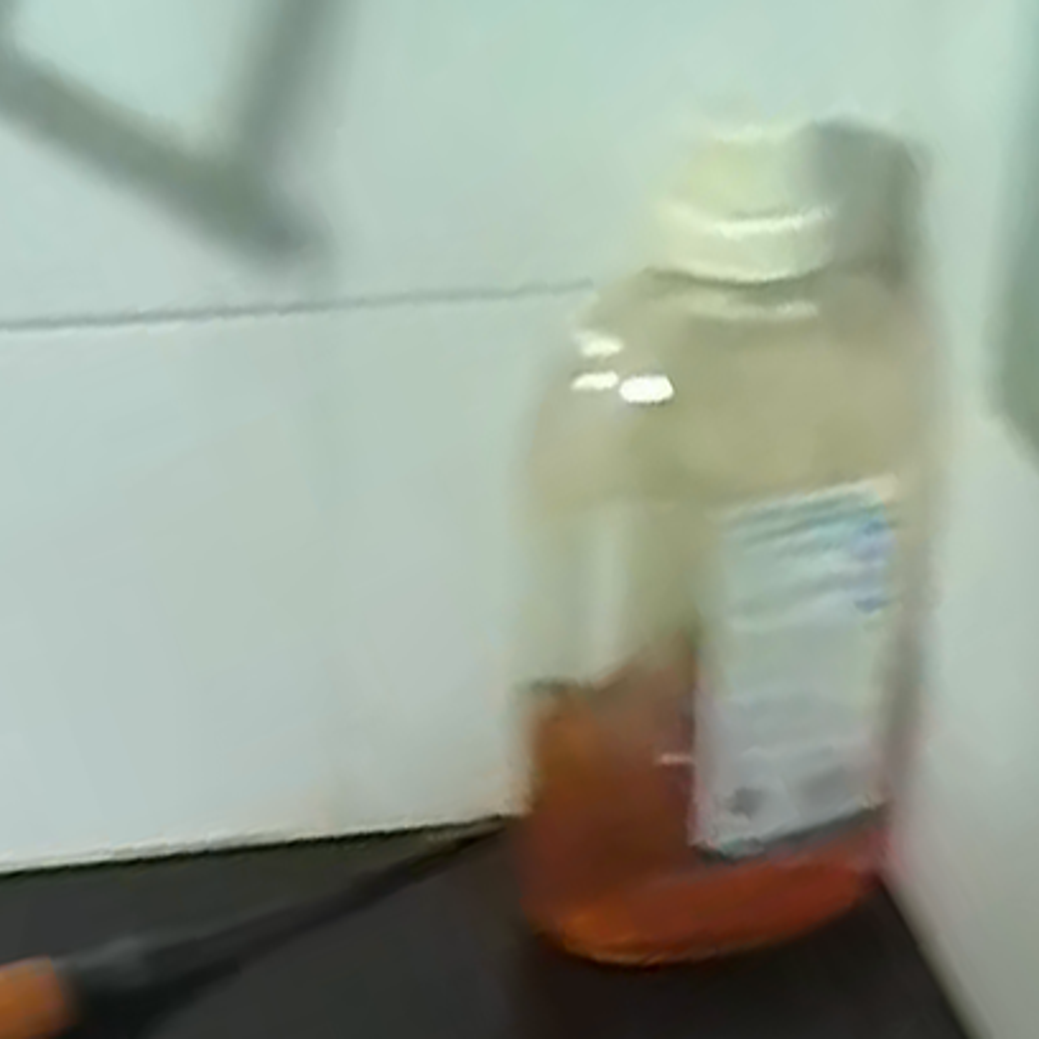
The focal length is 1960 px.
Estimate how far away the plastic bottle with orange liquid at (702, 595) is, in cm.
57.4
